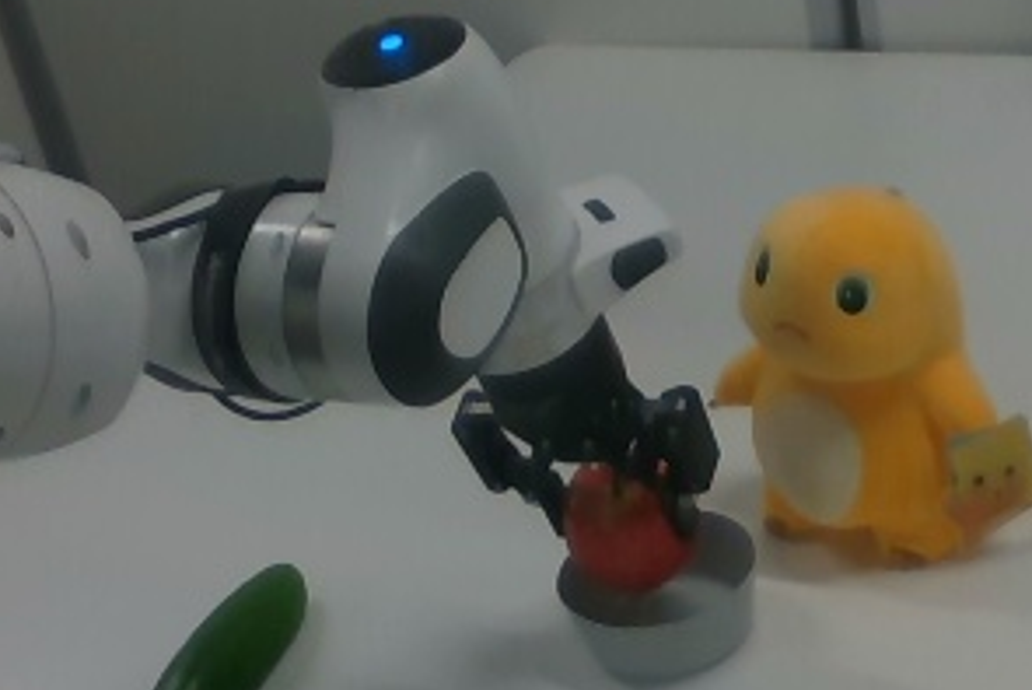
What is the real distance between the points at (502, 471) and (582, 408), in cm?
10.9
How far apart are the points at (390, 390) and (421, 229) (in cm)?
7.2
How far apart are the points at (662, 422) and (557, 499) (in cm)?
11.3
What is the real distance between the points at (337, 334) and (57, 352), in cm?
21.6
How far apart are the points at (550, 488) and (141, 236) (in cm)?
32.7
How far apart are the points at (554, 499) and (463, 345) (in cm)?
26.9
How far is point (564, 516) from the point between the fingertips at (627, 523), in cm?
3.7
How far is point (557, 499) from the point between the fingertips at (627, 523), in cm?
4.2
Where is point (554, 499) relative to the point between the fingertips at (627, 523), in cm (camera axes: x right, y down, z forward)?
-4.2, -1.4, -0.8
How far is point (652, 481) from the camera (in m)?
1.158
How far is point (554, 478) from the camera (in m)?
1.209
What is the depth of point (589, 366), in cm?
108.8
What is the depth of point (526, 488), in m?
1.193
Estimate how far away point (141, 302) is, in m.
0.762
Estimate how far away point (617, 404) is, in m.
1.118
